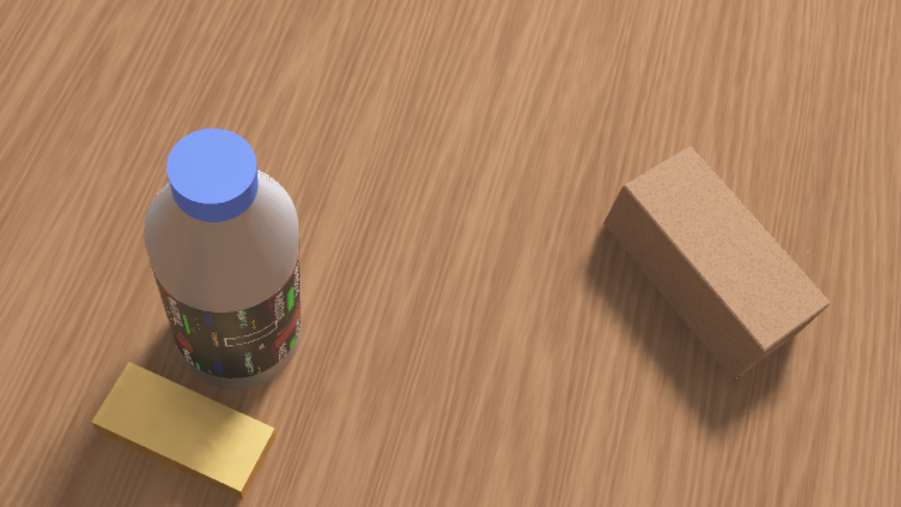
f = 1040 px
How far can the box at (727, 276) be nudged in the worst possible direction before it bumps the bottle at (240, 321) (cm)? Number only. 16
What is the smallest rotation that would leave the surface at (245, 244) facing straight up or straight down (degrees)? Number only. 62
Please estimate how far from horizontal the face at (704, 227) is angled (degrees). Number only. 0
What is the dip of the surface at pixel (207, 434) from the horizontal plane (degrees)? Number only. 0
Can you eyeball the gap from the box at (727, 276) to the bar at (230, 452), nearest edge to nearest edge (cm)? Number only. 20
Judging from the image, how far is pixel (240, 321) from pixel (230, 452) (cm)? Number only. 7
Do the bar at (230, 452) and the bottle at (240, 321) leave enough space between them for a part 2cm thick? no
